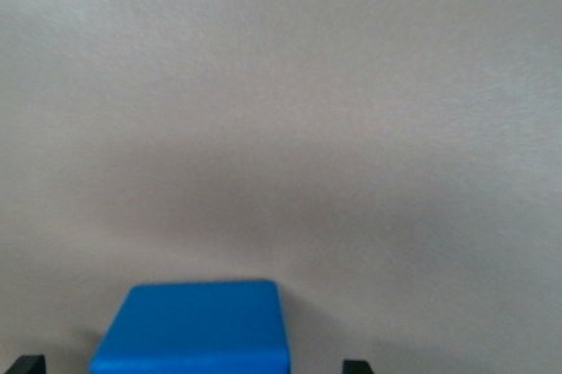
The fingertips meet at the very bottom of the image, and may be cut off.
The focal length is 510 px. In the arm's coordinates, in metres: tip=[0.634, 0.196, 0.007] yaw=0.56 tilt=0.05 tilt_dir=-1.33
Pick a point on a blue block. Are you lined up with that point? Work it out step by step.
Blue block: at (190, 369)
Going straight down, the gripper lands at: (199, 371)
Offset right in the picture ≈ 0.001 m
Offset up in the picture ≈ 0.020 m
Picture right, in the arm's axes = (cos(yaw), sin(yaw)) = (cos(0.56), sin(0.56)) = (0.847, 0.531)
Picture up, in the arm's axes = (-sin(yaw), cos(yaw)) = (-0.531, 0.847)
Move = offset right × picture right + offset up × picture up = 0.001 × (0.847, 0.531) + 0.020 × (-0.531, 0.847) = (-0.010, 0.017) m
Goal = tip + move = (0.634, 0.196) + (-0.010, 0.017) = (0.624, 0.213) m
Distance to move = √((-0.010)² + 0.017²) = 0.01972 m
Lined up (within 0.02 m)? 0.01972 < 0.02, so yes
